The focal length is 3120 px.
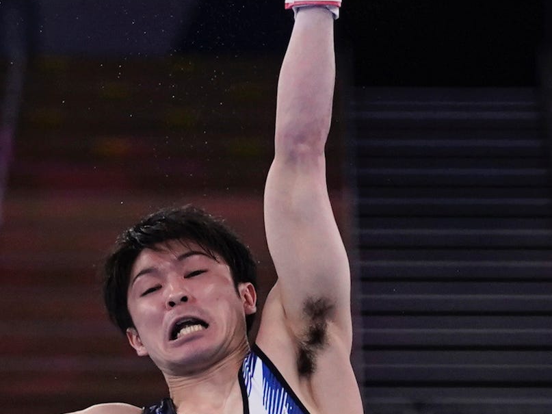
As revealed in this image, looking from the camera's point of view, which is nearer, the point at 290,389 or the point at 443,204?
the point at 290,389

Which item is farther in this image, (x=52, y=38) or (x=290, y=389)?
(x=52, y=38)

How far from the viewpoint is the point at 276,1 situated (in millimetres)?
21253

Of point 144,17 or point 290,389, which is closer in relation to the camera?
point 290,389

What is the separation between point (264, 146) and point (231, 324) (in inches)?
638

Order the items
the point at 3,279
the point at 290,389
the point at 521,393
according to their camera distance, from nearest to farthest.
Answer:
the point at 290,389
the point at 521,393
the point at 3,279

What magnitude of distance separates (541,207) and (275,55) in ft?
7.93

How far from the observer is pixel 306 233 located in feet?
22.6

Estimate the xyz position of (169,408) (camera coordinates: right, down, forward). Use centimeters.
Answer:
(-25, 47, 726)

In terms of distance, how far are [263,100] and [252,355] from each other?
55.6 feet

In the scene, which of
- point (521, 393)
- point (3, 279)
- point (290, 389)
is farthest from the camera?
point (3, 279)

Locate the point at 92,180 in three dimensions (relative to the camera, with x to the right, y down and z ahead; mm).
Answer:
(-1418, -206, 23986)

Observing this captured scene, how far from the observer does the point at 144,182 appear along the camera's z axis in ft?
77.6

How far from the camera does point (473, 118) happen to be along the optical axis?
24.4 meters

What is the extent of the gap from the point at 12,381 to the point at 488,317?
10.7 feet

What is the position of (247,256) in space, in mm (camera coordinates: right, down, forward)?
(-71, 123, 7693)

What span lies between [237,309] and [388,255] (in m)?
14.7

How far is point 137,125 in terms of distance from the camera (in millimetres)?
24368

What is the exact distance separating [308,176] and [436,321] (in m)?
14.1

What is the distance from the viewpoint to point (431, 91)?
970 inches

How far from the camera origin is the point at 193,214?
7.57 metres

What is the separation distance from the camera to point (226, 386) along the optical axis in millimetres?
7208

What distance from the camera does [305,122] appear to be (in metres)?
6.91
